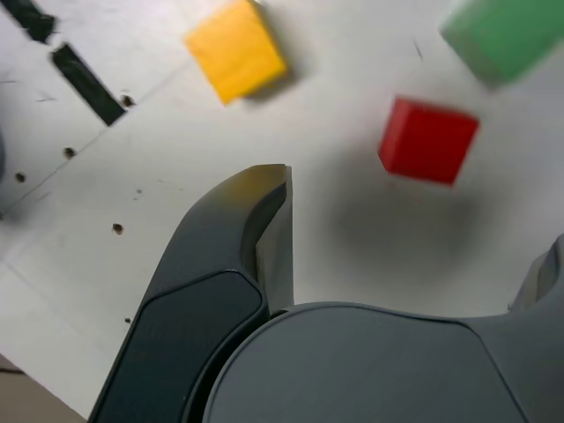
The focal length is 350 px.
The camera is 9.1 inches above the table.
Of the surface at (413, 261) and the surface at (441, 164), the surface at (413, 261) is lower.
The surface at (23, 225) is 0.0 inches above the table.
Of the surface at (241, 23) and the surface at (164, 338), the surface at (164, 338) is higher.
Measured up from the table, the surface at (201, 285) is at 6.8 inches.
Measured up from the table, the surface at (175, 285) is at 6.8 inches.
